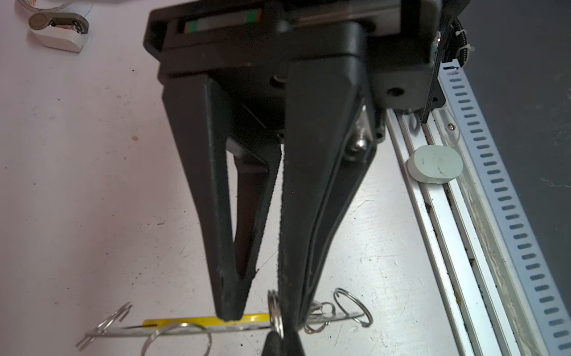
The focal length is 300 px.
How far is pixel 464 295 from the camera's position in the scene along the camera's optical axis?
1.075ft

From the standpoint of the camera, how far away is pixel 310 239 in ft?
0.316

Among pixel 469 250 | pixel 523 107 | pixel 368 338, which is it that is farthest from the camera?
pixel 523 107

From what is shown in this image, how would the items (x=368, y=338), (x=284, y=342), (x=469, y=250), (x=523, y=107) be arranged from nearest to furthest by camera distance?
(x=284, y=342), (x=368, y=338), (x=469, y=250), (x=523, y=107)

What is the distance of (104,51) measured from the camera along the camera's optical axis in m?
0.412

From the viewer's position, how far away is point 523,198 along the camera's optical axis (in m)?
0.369

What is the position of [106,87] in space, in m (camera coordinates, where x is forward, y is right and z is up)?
(0.393, -0.237, 0.111)

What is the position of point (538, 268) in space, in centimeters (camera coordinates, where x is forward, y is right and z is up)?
(34.1, 28.6, -9.6)

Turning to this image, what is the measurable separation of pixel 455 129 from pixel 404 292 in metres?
0.212

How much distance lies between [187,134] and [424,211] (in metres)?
0.330

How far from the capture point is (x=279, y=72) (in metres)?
0.092

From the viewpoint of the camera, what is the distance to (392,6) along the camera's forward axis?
83 mm

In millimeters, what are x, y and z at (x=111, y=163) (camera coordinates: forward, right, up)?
(358, -210, 17)

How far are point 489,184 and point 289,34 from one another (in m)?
0.382

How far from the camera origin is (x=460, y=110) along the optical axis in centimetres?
40.8

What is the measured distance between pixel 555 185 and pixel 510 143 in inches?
2.72

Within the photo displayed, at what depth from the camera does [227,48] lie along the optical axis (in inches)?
3.72

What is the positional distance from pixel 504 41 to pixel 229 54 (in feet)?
1.715

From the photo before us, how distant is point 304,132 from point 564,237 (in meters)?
0.427

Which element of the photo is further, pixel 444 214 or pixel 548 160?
pixel 548 160

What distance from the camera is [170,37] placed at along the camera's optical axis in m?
0.104

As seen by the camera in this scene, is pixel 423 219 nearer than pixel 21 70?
Yes

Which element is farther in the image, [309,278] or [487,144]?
[487,144]
